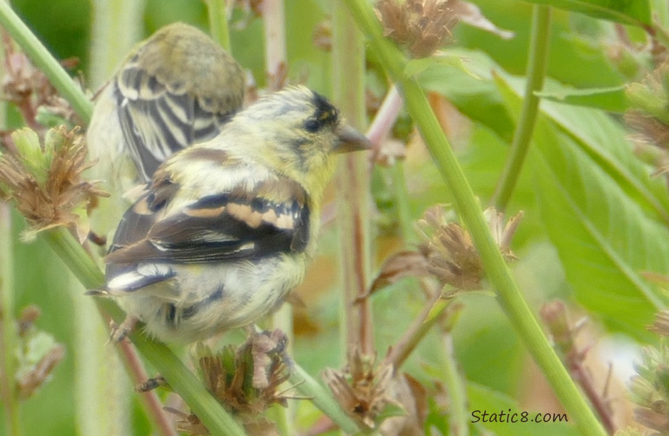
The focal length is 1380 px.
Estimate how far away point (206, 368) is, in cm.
34.8
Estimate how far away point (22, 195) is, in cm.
33.4
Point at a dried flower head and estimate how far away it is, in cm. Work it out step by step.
Location: (461, 247)
Endpoints: (426, 253), (512, 236)
Size in the image = sqrt((512 - 426)^2 + (253 - 236)^2) = 88 px
Physical size ≈ 2.0 cm
Distance = focal length * physical size / size in the image = 1380 * 2.0 / 88 = 31.4 cm
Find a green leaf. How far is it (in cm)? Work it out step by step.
Location: (589, 97)
Endpoints: (537, 92), (628, 102)
Size in the image = sqrt((628 - 537)^2 + (102 - 92)^2) = 92 px
Physical size ≈ 2.5 cm
Distance = focal length * physical size / size in the image = 1380 * 2.5 / 92 = 37.5 cm
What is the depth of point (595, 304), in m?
0.45
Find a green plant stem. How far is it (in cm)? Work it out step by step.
Location: (527, 105)
Endpoints: (504, 209), (548, 7)
Size in the image = sqrt((548 - 504)^2 + (209 - 7)^2) = 207 px
Physical size ≈ 5.8 cm
Distance = focal length * physical size / size in the image = 1380 * 5.8 / 207 = 38.7 cm
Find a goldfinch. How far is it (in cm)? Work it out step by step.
Location: (228, 218)
Endpoints: (141, 319), (331, 104)
Size in the image = sqrt((331 - 141)^2 + (319 - 104)^2) = 287 px
Physical size ≈ 9.0 cm
Distance = focal length * physical size / size in the image = 1380 * 9.0 / 287 = 43.3 cm
